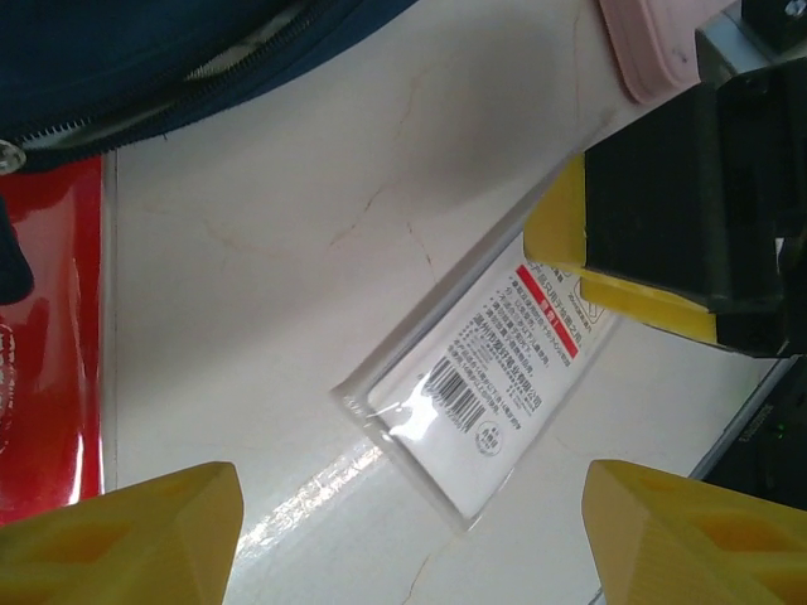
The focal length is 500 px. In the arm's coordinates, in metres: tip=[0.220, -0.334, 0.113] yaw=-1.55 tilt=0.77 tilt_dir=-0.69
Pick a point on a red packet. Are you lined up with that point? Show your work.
Red packet: pixel (52, 334)
Where the gripper would land, going straight down: (270, 428)
Error right in the picture ≈ -0.064 m
Error up in the picture ≈ 0.032 m
Picture right, in the arm's axes = (cos(yaw), sin(yaw)) = (cos(-1.55), sin(-1.55)) = (0.021, -1.000)
Picture up, in the arm's axes = (-sin(yaw), cos(yaw)) = (1.000, 0.021)
Move = error right · picture right + error up · picture up = -0.064 · (0.021, -1.000) + 0.032 · (1.000, 0.021) = (0.031, 0.065) m
Goal = tip + move = (0.220, -0.334) + (0.031, 0.065) = (0.251, -0.269) m
Distance to move = √(0.031² + 0.065²) = 0.072 m
Lined up (within 0.02 m)? 0.072 ≥ 0.02, so no
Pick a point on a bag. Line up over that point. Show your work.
Bag: pixel (102, 76)
Where the gripper would land, going straight down: (270, 428)
Error right in the picture ≈ -0.055 m
Error up in the picture ≈ 0.095 m
Picture right, in the arm's axes = (cos(yaw), sin(yaw)) = (cos(-1.55), sin(-1.55)) = (0.021, -1.000)
Picture up, in the arm's axes = (-sin(yaw), cos(yaw)) = (1.000, 0.021)
Move = error right · picture right + error up · picture up = -0.055 · (0.021, -1.000) + 0.095 · (1.000, 0.021) = (0.094, 0.057) m
Goal = tip + move = (0.220, -0.334) + (0.094, 0.057) = (0.314, -0.277) m
Distance to move = √(0.094² + 0.057²) = 0.110 m
Lined up already (within 0.02 m)? 0.110 ≥ 0.02, so no
